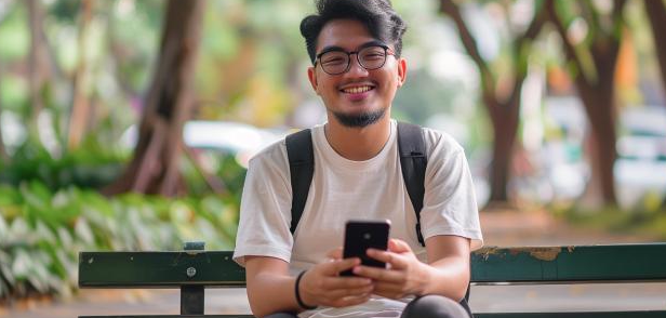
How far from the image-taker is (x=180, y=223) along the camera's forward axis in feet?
37.9

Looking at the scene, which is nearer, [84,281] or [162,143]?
[84,281]

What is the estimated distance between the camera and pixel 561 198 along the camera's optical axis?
1352 inches

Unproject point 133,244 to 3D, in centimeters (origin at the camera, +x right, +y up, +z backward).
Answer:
(-149, -64, -1062)

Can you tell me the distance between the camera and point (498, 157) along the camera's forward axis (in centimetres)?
2607

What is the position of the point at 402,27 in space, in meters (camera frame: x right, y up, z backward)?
(0.20, 0.37, -4.01)

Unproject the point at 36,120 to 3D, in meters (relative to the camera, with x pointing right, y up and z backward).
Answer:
(-3.98, 0.51, -19.10)

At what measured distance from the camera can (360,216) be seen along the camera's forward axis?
12.8 feet

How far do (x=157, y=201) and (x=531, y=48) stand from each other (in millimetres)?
12132

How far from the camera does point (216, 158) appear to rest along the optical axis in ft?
56.4

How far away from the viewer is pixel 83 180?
587 inches

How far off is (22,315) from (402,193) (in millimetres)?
5599

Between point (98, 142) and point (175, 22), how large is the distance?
4870 millimetres

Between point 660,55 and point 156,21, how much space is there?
974 inches

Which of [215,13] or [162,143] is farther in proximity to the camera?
[215,13]

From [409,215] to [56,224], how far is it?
6.37m

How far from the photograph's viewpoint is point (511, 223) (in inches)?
867

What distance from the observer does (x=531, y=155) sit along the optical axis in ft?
142

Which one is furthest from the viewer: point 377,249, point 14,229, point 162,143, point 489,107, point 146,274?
point 489,107

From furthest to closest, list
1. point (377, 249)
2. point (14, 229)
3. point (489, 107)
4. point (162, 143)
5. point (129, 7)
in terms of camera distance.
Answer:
point (129, 7) → point (489, 107) → point (162, 143) → point (14, 229) → point (377, 249)

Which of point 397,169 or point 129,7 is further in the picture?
point 129,7

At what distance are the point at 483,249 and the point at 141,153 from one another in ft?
30.3

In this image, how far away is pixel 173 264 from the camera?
428 cm
